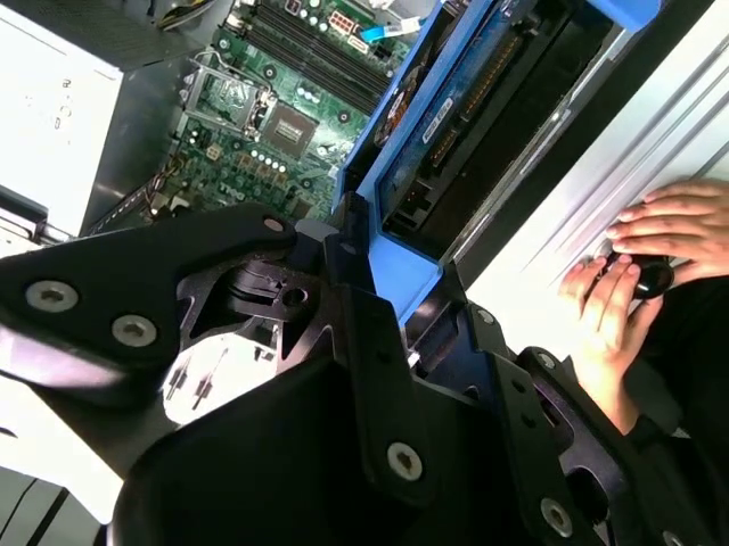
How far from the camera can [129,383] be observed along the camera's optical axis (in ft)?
0.21

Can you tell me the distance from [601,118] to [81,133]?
1.047 feet

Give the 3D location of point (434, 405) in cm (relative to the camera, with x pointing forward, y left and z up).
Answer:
(8.8, -1.4, -2.6)

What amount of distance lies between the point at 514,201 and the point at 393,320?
0.22 meters

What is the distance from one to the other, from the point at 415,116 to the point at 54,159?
0.26 m

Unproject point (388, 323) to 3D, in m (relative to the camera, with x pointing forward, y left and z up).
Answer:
(0.093, -0.005, -0.011)

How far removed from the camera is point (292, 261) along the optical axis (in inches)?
4.30

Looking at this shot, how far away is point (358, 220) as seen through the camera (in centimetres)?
14.1

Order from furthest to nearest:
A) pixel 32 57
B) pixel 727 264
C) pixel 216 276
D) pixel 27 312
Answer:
pixel 727 264, pixel 32 57, pixel 216 276, pixel 27 312

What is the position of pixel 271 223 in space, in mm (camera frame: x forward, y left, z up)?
(108, 22, 11)

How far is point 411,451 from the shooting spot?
0.07 meters

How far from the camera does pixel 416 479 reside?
64mm

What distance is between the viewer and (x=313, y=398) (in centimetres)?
7.6

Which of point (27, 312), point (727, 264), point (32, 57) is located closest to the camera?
point (27, 312)

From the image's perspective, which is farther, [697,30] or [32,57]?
[697,30]

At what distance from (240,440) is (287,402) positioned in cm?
1.1

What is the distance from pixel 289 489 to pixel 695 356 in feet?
2.33

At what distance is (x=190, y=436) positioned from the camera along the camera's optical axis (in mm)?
61

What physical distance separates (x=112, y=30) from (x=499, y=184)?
31.2 cm

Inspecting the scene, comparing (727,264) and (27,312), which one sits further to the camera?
(727,264)

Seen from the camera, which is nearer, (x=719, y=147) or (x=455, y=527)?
(x=455, y=527)

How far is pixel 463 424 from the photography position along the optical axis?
8.6 centimetres

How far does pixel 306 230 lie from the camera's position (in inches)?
4.86
